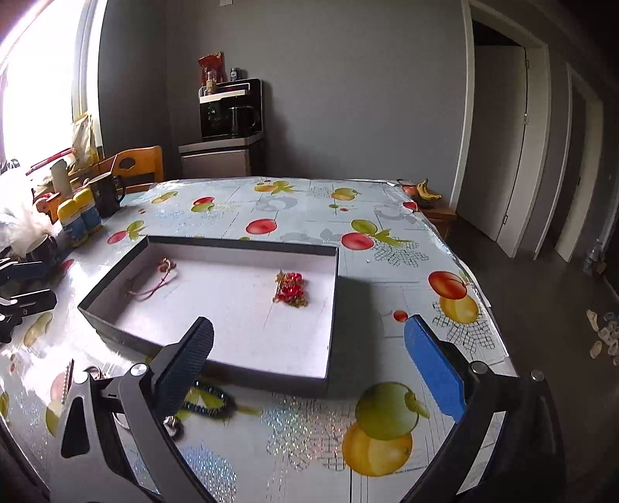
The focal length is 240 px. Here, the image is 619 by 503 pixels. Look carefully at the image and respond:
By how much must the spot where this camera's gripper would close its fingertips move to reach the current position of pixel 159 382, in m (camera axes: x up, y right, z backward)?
(-0.006, -0.050, 0.070)

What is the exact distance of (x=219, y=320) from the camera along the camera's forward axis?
0.769 feet

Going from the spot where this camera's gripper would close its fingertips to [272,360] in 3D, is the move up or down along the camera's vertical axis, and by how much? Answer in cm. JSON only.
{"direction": "down", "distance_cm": 5.9}

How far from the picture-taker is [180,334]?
0.215 metres

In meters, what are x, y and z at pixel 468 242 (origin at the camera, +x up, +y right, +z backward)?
(0.103, 1.428, -1.755)

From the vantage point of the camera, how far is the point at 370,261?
325mm

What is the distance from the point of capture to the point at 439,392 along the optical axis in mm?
68

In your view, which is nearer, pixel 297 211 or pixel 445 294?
pixel 445 294

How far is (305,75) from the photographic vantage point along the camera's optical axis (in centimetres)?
108.8

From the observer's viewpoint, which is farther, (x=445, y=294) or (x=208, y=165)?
(x=208, y=165)

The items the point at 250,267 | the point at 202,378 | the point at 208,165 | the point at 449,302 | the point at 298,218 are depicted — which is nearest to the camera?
the point at 202,378

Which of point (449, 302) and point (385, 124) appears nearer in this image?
point (449, 302)

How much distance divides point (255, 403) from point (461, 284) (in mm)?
289

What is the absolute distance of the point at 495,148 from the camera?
1.370m

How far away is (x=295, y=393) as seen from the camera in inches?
6.54

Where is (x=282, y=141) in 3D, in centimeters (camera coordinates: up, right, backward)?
(68.3, -14.2, -132.9)

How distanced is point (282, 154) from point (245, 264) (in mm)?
1235

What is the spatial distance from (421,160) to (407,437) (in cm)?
152.5

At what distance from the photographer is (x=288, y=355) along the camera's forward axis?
8.00 inches

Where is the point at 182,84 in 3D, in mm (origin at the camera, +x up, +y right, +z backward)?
(1112, -817, -1109)

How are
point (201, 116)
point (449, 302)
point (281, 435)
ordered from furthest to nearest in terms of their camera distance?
point (201, 116) → point (449, 302) → point (281, 435)

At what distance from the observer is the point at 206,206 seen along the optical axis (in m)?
0.497

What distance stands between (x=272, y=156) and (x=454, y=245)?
1.571 metres

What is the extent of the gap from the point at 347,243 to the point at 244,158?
91.0cm

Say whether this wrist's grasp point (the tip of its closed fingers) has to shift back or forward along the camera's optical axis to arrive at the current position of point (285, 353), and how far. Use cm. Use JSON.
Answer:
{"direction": "forward", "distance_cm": 7.5}

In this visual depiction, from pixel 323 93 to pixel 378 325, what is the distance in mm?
1352

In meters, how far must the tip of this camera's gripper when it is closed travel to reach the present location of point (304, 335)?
0.102
